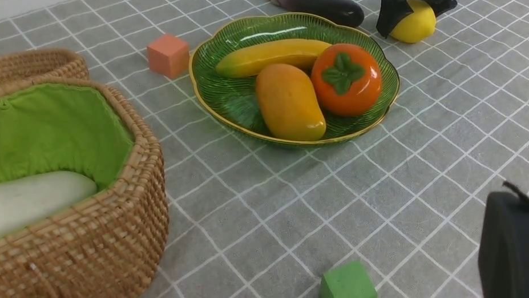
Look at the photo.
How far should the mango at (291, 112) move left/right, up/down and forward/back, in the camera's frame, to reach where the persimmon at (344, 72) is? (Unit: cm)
right 5.7 centimeters, up 4.4 centimeters, forward 3.7 centimeters
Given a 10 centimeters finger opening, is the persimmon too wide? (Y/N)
N
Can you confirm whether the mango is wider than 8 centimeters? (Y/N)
N
